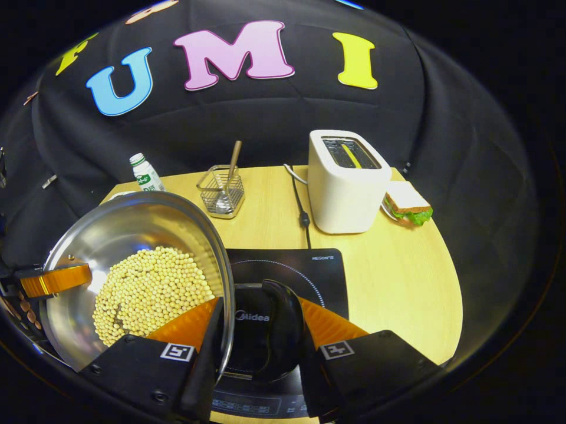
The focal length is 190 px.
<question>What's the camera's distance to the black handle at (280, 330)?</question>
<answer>8.6 centimetres.</answer>
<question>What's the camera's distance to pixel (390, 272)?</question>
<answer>30.9 centimetres.</answer>
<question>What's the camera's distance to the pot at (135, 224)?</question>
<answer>18.8 centimetres.</answer>
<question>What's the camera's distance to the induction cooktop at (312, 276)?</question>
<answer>26.9 centimetres.</answer>
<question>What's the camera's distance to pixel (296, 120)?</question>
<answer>61.2 centimetres.</answer>
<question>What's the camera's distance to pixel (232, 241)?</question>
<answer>39.6 centimetres.</answer>
